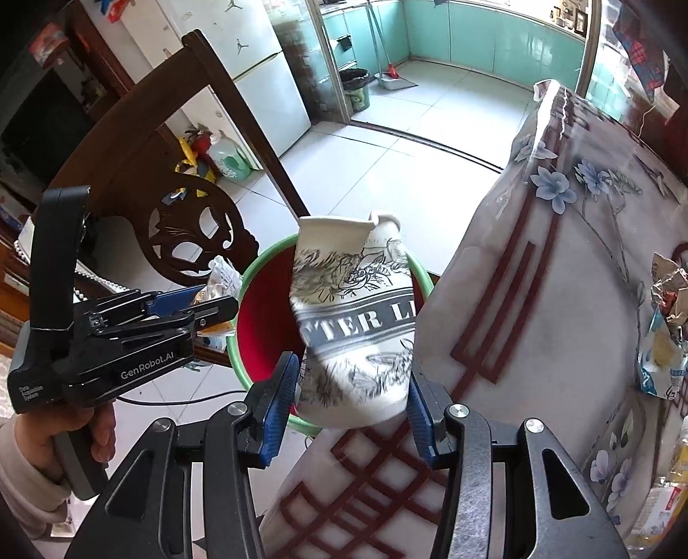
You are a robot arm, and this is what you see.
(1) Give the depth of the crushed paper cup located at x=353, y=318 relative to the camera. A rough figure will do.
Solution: About 4 inches.
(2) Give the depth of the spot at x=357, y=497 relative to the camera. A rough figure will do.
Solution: About 6 inches.
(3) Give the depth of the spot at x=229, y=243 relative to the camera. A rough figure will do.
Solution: About 17 inches.
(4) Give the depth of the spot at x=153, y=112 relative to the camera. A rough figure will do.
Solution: About 9 inches.
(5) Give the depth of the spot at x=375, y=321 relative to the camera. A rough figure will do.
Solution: About 4 inches.
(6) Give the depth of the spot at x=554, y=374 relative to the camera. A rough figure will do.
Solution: About 6 inches.
